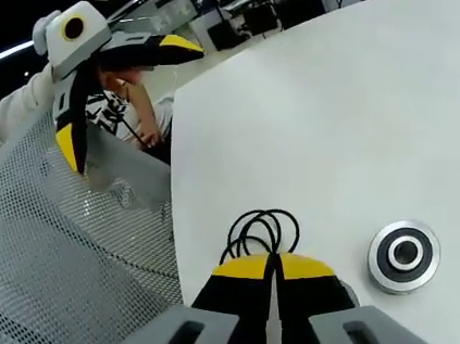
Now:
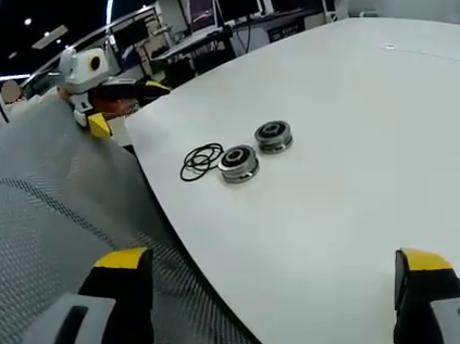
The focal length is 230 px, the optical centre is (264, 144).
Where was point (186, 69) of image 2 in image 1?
[268, 16]
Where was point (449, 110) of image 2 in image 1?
out of view
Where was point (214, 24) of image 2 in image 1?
out of view
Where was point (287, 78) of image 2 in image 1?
[415, 70]
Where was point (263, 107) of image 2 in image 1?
[382, 137]
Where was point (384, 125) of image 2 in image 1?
out of view
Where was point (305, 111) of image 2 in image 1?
[457, 176]
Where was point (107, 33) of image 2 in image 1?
out of view
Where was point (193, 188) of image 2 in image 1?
hidden
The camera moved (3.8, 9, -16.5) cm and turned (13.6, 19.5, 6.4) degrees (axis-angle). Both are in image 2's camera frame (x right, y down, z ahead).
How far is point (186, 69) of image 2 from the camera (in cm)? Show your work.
Match in image 1: (268, 16)
Lens distortion: too large to triangulate
Depth ≈ 350.1 cm
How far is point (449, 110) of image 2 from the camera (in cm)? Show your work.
Match in image 1: out of view, so can't triangulate
Depth ≈ 22.7 cm
